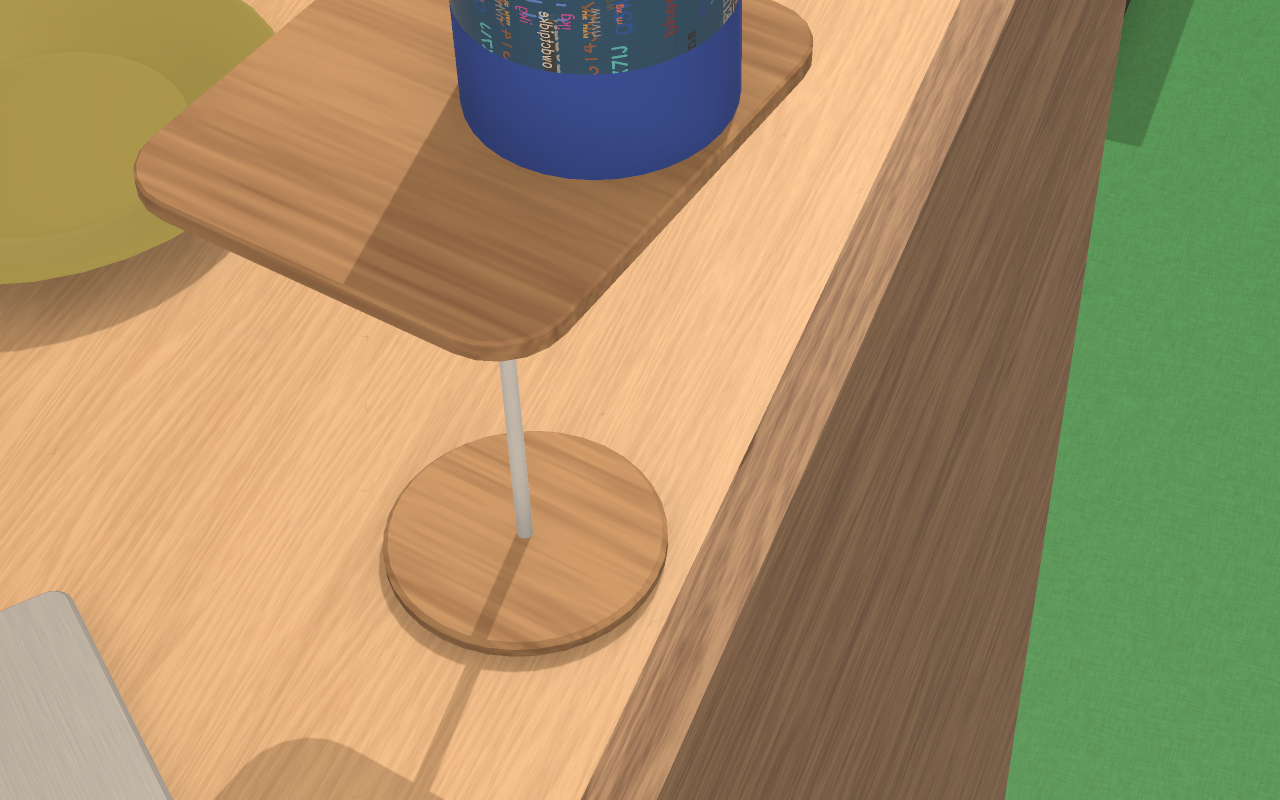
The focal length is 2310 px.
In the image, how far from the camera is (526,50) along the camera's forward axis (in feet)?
2.164

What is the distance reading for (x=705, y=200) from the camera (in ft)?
3.308

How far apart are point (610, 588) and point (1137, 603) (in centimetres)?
122.1

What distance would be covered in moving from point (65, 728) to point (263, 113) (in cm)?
24.0

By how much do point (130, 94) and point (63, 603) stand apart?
30.7 cm

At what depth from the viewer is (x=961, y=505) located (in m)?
1.112

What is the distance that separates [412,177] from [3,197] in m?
0.388

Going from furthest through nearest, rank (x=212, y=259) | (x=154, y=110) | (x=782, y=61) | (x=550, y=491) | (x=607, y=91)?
(x=154, y=110) > (x=212, y=259) > (x=550, y=491) > (x=782, y=61) > (x=607, y=91)

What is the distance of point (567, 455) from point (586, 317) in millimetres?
85

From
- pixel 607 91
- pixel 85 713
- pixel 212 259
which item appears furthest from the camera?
pixel 212 259

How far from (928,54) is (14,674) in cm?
50.7

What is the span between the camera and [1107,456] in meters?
2.102

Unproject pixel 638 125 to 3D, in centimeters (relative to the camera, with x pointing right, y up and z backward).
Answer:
(0.0, 8.1, -67.7)

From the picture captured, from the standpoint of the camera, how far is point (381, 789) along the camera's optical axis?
0.802 m

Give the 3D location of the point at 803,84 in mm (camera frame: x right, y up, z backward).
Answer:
(75, 145, -1061)

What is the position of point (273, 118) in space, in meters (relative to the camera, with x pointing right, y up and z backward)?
(-0.113, 0.087, -0.714)

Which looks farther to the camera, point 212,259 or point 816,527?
point 212,259

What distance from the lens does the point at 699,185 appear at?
0.694m

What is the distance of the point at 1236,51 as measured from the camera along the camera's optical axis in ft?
8.201

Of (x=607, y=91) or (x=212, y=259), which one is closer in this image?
(x=607, y=91)

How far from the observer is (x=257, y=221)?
681 millimetres

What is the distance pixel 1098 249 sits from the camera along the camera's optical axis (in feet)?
7.517
